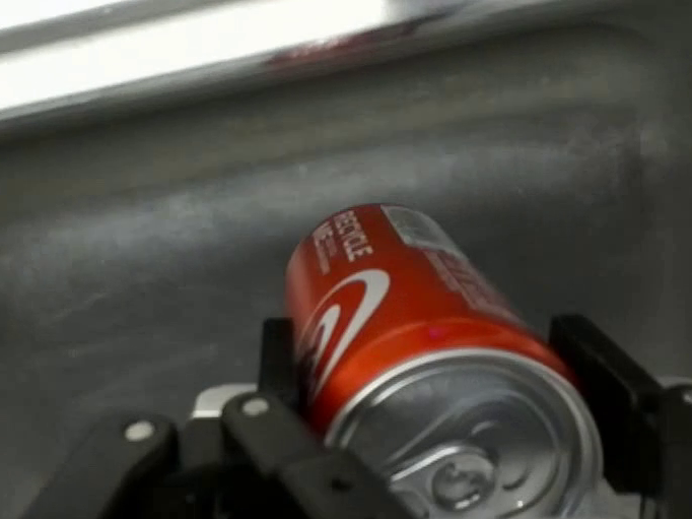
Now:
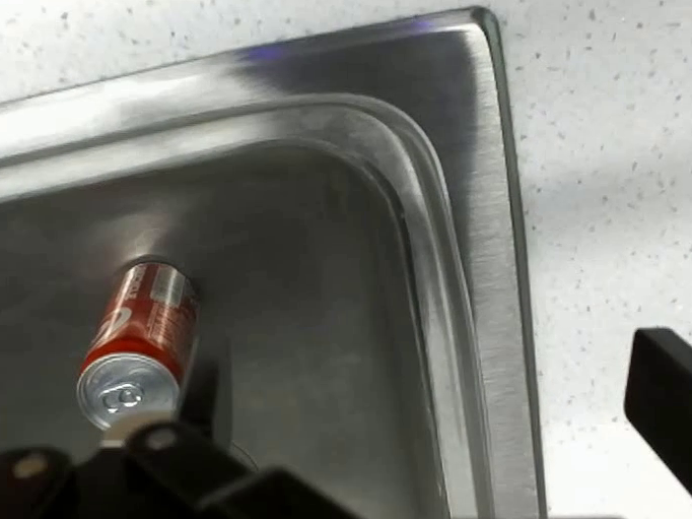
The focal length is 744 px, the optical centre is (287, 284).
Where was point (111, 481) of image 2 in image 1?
on the gripper
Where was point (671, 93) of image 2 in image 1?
out of view
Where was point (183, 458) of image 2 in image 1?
on the gripper
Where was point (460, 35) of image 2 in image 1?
out of view
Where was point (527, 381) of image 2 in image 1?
out of view
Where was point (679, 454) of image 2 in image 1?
on the gripper
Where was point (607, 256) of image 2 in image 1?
out of view
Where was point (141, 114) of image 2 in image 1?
out of view
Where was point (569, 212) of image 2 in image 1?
out of view
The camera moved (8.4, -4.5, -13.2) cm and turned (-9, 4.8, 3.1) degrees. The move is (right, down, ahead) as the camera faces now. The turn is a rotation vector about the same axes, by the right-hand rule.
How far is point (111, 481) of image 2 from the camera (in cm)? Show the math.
Same point in image 1: it moves with the camera, so can't triangulate
Depth ≈ 11.4 cm
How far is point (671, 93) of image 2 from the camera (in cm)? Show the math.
Same point in image 1: out of view, so can't triangulate
Depth ≈ 29.8 cm
